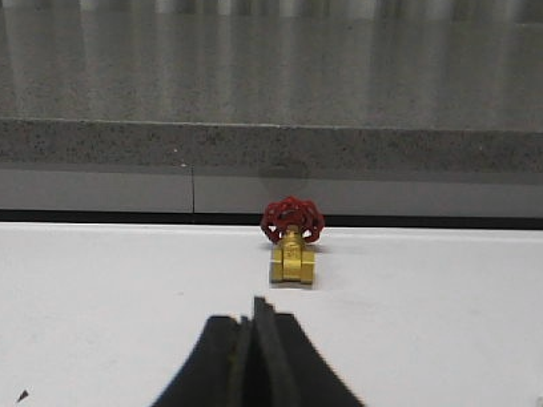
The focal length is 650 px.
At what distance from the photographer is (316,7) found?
1.088m

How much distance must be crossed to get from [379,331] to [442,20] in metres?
0.779

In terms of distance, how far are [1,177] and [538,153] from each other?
0.471m

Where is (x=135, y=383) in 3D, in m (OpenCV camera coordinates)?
(-0.083, 0.110, 0.397)

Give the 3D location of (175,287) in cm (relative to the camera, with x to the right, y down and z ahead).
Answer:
(-7.4, 6.5, 49.8)

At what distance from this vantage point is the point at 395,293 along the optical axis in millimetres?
502

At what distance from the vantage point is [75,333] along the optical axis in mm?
441

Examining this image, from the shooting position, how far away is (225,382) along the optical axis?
9.5 cm

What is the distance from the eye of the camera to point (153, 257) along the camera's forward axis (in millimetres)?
540

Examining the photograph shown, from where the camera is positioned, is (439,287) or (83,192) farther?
(83,192)

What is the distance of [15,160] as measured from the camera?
570 millimetres

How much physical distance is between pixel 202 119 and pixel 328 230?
5.93 inches

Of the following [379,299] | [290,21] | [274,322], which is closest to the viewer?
[274,322]

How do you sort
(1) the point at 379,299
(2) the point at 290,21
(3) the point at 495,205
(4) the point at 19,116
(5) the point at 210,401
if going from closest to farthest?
(5) the point at 210,401 → (1) the point at 379,299 → (4) the point at 19,116 → (3) the point at 495,205 → (2) the point at 290,21

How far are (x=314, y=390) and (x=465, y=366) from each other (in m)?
0.362

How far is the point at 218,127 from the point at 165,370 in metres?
0.227

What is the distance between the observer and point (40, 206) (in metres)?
0.596

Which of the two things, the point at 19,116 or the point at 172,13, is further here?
the point at 172,13

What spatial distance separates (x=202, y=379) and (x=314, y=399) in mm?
18

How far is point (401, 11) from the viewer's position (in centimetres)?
110.9

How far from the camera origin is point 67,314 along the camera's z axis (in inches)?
18.21

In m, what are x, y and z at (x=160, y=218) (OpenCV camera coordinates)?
(-0.103, 0.014, 0.603)

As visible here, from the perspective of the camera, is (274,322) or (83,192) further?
(83,192)
